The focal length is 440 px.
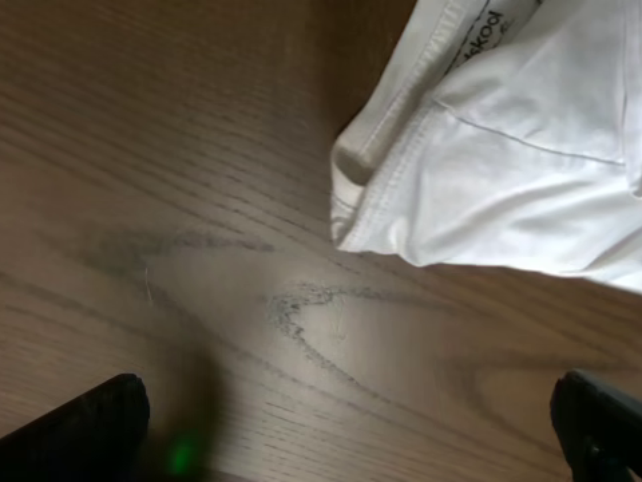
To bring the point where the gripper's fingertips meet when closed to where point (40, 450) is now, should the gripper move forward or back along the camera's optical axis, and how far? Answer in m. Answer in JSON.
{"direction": "back", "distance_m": 0.028}

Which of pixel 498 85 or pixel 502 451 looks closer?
pixel 498 85

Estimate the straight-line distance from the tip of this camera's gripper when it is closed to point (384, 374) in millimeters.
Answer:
168

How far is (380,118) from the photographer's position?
0.203 meters

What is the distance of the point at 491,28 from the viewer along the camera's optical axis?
0.611 feet

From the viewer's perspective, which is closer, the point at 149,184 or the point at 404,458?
the point at 149,184

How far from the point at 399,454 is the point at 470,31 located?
24.6 centimetres

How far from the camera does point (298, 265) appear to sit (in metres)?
0.233

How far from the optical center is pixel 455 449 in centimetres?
27.1

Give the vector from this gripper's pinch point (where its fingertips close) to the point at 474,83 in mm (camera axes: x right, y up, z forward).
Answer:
(57, 98, 79)

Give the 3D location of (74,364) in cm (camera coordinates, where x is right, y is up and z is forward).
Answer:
(-14.4, -7.3, 26.3)

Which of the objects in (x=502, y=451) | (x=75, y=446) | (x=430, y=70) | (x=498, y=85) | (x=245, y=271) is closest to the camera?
(x=75, y=446)

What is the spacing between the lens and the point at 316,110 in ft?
0.673

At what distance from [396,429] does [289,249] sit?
0.134m

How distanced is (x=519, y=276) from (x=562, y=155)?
2.81 inches

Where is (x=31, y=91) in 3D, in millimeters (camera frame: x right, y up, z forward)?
(-135, 70, 211)

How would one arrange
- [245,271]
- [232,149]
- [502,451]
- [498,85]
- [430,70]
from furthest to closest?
1. [502,451]
2. [245,271]
3. [232,149]
4. [430,70]
5. [498,85]

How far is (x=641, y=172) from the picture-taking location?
0.191 metres

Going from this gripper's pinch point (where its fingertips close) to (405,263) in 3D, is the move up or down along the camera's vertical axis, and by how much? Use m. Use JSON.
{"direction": "up", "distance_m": 0.022}

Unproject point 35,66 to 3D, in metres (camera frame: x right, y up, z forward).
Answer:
(-0.130, 0.080, 0.207)

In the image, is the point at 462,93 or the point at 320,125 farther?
the point at 320,125

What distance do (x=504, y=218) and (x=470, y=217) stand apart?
0.018 metres

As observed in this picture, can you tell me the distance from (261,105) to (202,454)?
22.0 centimetres

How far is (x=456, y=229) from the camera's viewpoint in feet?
0.659

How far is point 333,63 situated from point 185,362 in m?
0.183

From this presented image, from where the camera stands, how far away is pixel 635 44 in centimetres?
17.7

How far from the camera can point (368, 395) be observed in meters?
0.260
